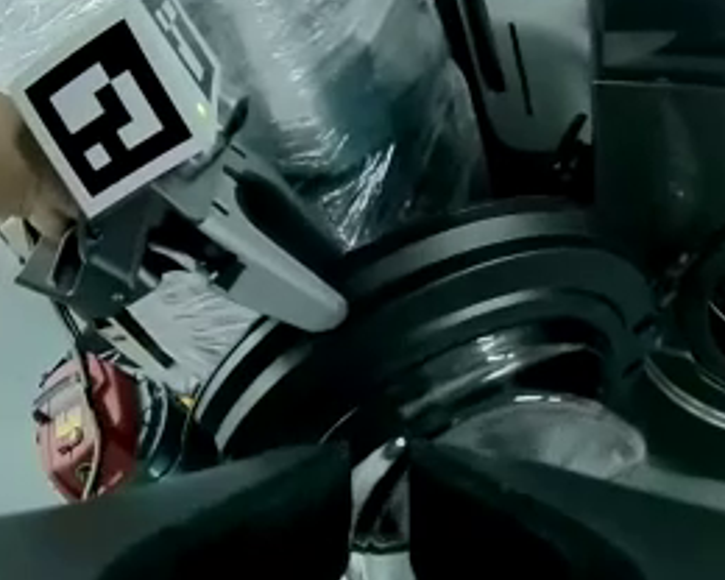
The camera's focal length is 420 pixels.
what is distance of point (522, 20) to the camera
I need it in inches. approx. 31.7 in
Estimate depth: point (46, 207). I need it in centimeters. approx. 19.0 cm
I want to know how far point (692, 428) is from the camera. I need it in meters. approx. 0.539 m
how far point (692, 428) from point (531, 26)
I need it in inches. approx. 34.7 in
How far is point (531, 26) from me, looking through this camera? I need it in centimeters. approx. 80.9 cm
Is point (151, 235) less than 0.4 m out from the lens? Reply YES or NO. YES
